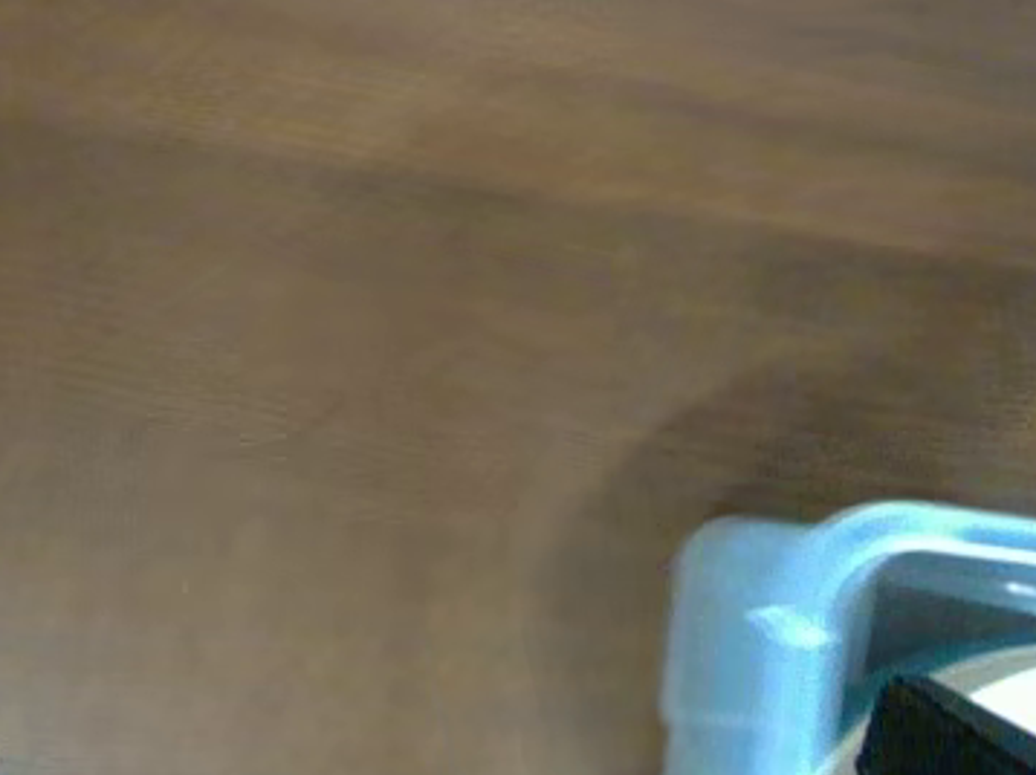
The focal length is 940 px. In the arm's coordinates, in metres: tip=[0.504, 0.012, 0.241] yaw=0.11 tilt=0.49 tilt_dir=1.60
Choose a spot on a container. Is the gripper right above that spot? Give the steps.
Container: pixel (904, 585)
Spot straight below the gripper: (392, 513)
Error right in the image ≈ 0.188 m
Error up in the image ≈ -0.025 m
Image right, in the arm's axes = (cos(yaw), sin(yaw)) = (cos(0.11), sin(0.11)) = (0.994, 0.110)
Image up, in the arm's axes = (-sin(yaw), cos(yaw)) = (-0.110, 0.994)
Move = error right × image right + error up × image up = 0.188 × (0.994, 0.110) + (-0.025) × (-0.110, 0.994) = (0.190, -0.004) m
New position = tip + move = (0.504, 0.012) + (0.190, -0.004) = (0.694, 0.008) m
Length of the move = √(0.190² + (-0.004)²) = 0.190 m
Lined up (within 0.02 m)? 0.190 ≥ 0.02, so no
